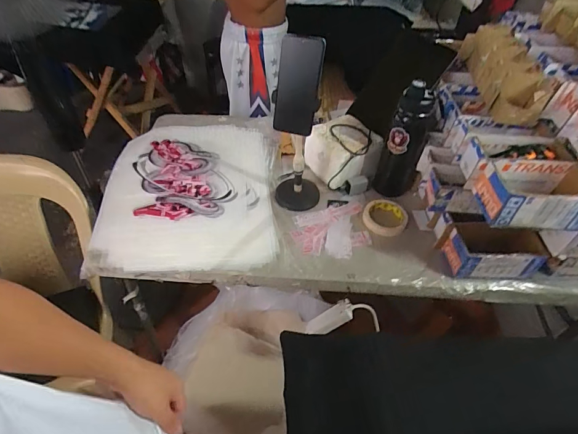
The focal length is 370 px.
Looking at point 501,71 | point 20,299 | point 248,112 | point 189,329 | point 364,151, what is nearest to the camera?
point 20,299

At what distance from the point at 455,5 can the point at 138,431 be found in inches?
92.79

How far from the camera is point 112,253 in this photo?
0.766 meters

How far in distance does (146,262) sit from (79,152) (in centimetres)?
63.5

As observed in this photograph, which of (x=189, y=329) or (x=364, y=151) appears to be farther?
(x=189, y=329)

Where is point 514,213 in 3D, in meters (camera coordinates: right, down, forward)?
(0.365, -0.006, 0.616)

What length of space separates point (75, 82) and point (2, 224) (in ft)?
4.382

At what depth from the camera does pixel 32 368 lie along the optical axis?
1.312 ft

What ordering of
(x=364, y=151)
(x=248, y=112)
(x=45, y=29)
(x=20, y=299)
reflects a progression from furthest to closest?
(x=45, y=29) > (x=248, y=112) > (x=364, y=151) > (x=20, y=299)

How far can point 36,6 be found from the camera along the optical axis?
159.4cm

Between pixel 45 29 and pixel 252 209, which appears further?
pixel 45 29

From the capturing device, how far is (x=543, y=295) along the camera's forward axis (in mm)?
765

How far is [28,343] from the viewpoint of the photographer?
0.384 m

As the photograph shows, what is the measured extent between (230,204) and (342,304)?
0.350 m

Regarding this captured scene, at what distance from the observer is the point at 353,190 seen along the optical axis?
93.5 cm

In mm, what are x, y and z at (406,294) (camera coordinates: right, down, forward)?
(242, 159, 772)

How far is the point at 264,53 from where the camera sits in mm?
1310

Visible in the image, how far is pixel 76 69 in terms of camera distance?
1.917 meters

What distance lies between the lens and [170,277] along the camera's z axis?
2.483 feet

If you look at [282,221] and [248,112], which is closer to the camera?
[282,221]

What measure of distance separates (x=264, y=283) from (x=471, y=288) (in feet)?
1.369

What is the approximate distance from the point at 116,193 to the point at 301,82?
0.535m

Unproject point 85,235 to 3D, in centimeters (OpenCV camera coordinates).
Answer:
(-50.7, 4.7, 89.5)
